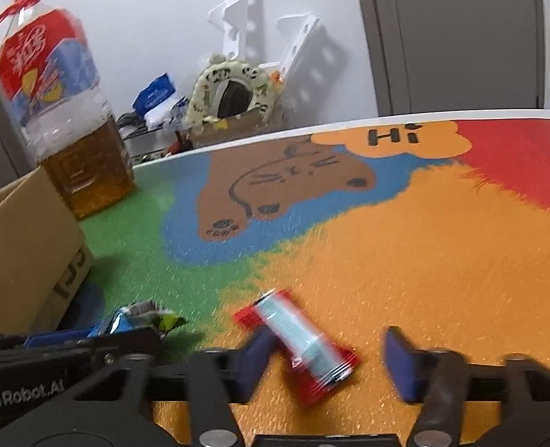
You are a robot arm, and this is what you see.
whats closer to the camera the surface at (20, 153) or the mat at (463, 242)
The mat at (463, 242), by the look of it.
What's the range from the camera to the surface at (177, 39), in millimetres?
Estimated at 1706 mm.
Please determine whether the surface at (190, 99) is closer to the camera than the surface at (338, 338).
no
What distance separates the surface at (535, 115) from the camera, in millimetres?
About 306 mm from the camera.
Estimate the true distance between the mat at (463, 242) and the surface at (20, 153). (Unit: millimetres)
Close to 2915 mm.
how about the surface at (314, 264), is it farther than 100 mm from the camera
yes
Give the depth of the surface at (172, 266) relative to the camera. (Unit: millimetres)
About 263 mm.
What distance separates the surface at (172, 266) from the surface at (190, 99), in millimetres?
About 1442 mm.
